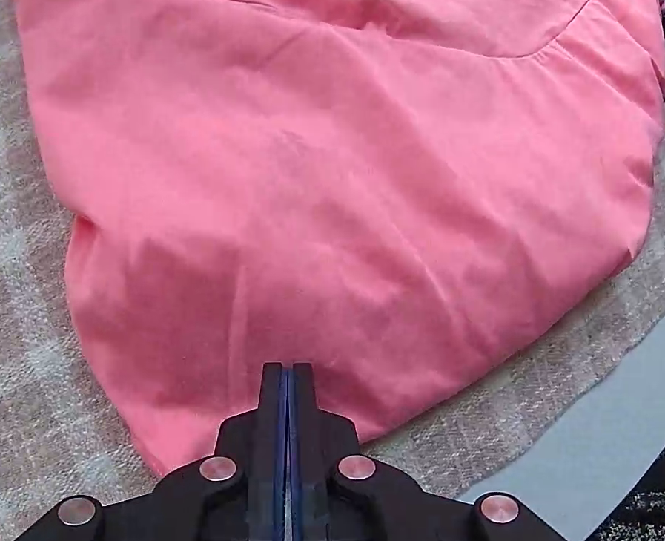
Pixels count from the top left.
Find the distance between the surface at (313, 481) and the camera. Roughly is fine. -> 3 in
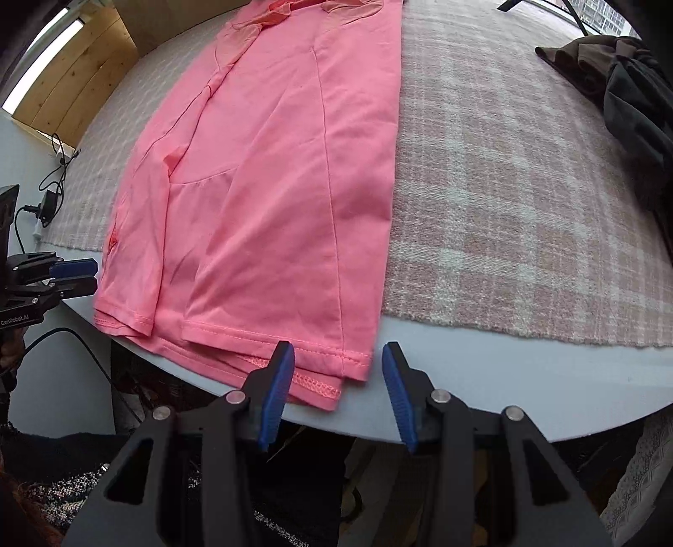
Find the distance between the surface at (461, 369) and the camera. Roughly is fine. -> 5 in
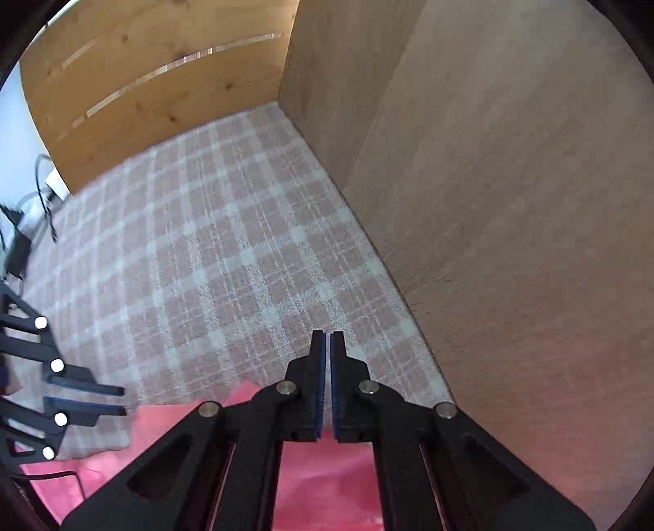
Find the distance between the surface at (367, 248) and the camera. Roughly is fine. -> 8 in
